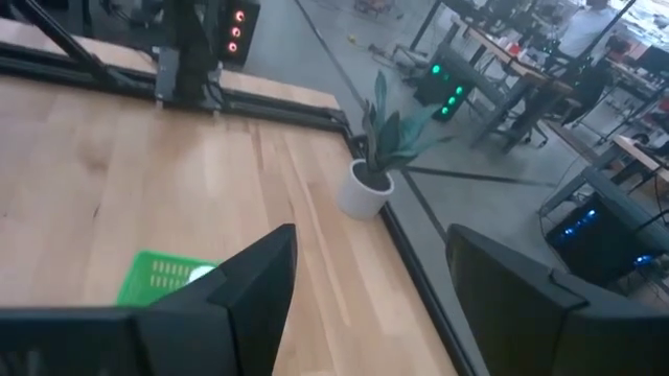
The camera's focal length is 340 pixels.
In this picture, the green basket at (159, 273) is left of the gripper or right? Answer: left
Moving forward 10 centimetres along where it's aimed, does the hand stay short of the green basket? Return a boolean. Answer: true
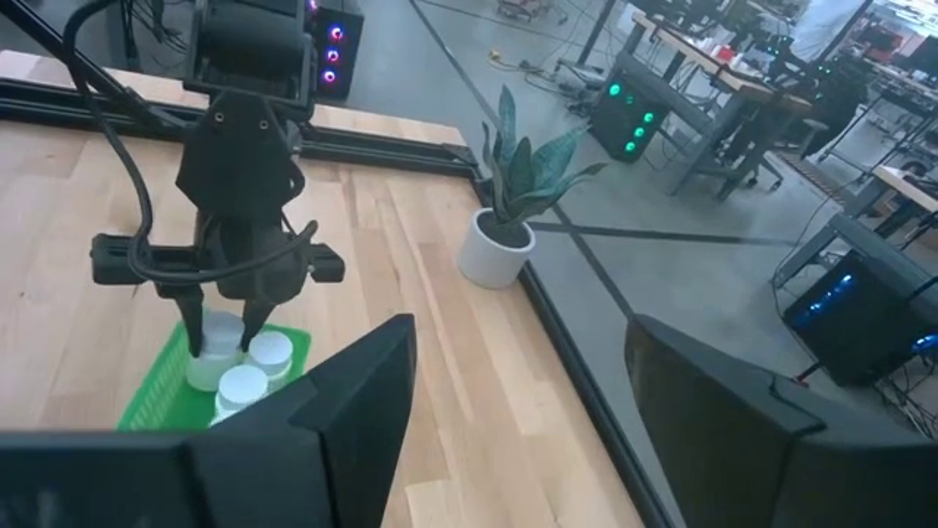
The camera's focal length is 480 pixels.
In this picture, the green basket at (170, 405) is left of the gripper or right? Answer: left
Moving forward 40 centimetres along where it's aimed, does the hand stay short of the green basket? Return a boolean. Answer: false
